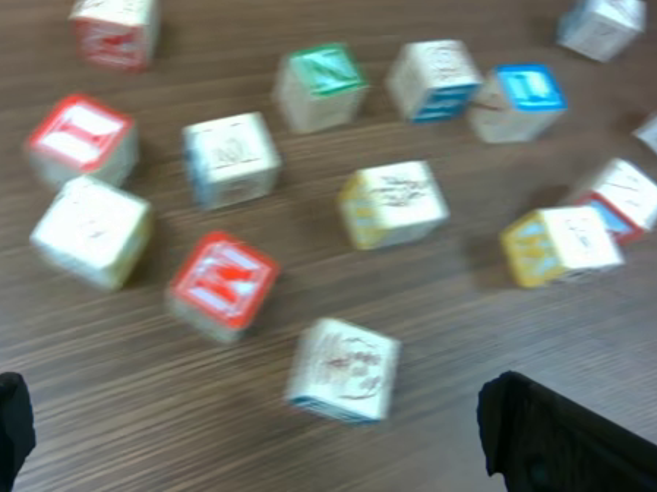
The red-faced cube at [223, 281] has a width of 0.033 meters.
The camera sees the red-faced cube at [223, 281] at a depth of 0.180 meters.
